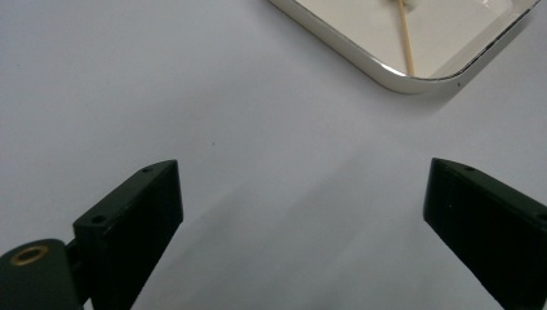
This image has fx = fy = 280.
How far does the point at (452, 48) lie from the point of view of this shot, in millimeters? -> 172 mm
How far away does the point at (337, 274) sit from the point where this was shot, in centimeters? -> 11.4 cm
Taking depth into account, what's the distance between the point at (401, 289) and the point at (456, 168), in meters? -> 0.058 m
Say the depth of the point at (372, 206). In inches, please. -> 5.0 in
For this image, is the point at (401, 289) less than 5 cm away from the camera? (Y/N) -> N
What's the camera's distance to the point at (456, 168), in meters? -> 0.082 m
